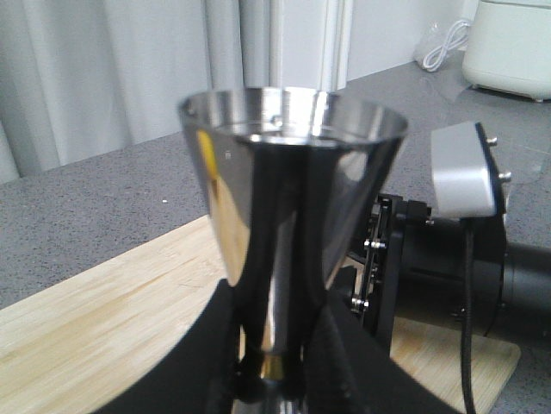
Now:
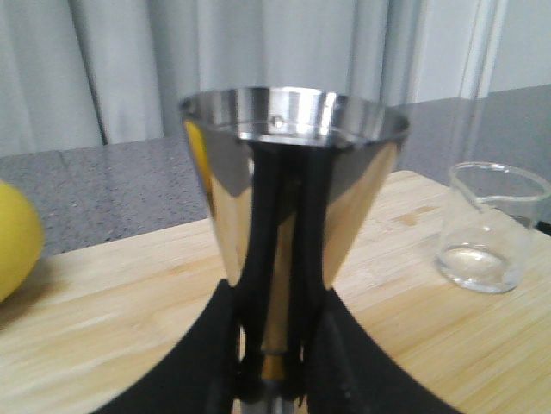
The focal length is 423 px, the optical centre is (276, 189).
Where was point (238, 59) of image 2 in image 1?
[86, 90]
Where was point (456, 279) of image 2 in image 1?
hidden
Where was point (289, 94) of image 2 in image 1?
moved
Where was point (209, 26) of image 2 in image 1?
[46, 64]
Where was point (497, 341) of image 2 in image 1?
hidden
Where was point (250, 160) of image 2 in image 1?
moved
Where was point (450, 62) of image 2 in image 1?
[306, 60]
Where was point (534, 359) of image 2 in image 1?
hidden
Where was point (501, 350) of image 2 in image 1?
hidden
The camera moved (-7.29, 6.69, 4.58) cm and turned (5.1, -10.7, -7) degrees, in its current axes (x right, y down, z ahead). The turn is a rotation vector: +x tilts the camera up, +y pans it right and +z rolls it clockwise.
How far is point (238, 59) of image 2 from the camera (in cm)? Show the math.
Same point in image 1: (86, 90)
Lens distortion: small
Corrected for the turn = (86, 90) rotated by (-5.1, 10.7, 7) degrees = (187, 118)
Shift in y = 118 - 59 = 59 px
Pixels from centre = 118 - 189 = -71 px
Depth = (focal length * move down - pixels from centre * move ahead) / shift = (423 * 6.69 - (-71) * 4.58) / 59 = (2829.87 - (-325.18)) / 59 = 3155.05 / 59 = 53.5 cm
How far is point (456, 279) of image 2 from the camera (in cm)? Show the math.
Same point in image 1: hidden, so can't triangulate
Depth: about 24.6 cm
